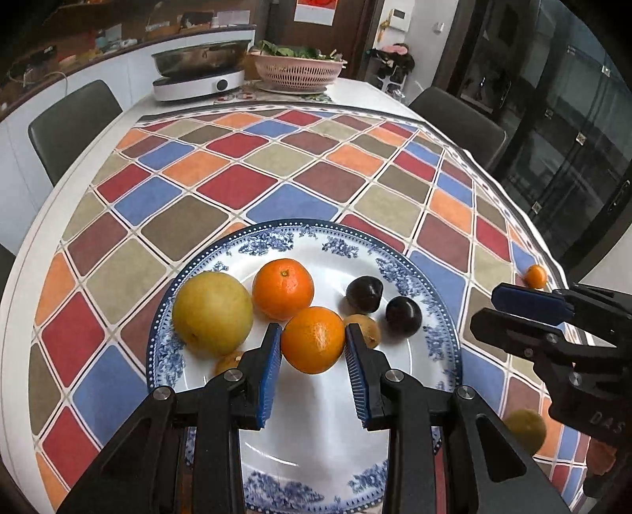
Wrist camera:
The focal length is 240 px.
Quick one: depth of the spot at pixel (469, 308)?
around 19.6 centimetres
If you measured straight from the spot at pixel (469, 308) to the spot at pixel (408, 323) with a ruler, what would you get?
around 9.4 centimetres
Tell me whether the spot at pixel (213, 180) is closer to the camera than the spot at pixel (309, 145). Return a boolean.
true
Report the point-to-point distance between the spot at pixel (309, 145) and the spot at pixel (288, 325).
around 29.1 centimetres
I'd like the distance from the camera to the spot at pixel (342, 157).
around 31.1 centimetres
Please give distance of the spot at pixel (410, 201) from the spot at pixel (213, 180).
around 23.6 centimetres
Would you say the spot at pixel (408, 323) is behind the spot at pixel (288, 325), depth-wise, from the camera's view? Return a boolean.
true
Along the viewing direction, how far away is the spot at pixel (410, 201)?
around 27.7 centimetres
